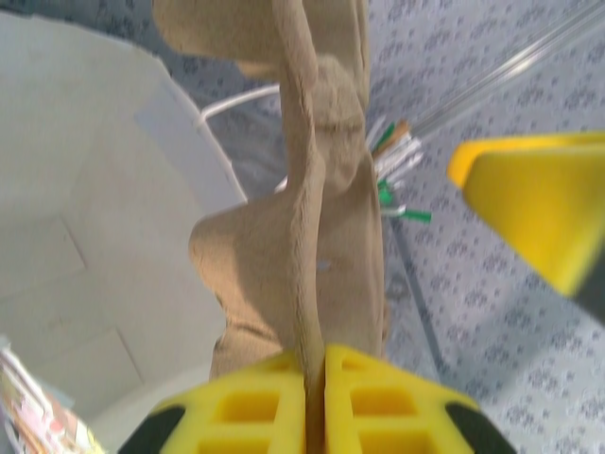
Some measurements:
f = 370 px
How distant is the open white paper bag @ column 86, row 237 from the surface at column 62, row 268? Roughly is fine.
0.04 metres.
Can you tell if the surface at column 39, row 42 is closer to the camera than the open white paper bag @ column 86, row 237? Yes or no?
Yes.
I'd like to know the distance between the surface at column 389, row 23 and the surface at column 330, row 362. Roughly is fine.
0.67 metres.
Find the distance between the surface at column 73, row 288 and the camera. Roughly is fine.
0.39 metres.
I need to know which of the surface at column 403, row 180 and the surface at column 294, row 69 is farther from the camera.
The surface at column 403, row 180.
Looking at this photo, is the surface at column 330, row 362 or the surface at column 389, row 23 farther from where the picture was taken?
The surface at column 389, row 23.
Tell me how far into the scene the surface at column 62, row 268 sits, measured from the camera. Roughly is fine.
0.39 metres.
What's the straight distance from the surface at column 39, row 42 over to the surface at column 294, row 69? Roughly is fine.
0.20 metres.
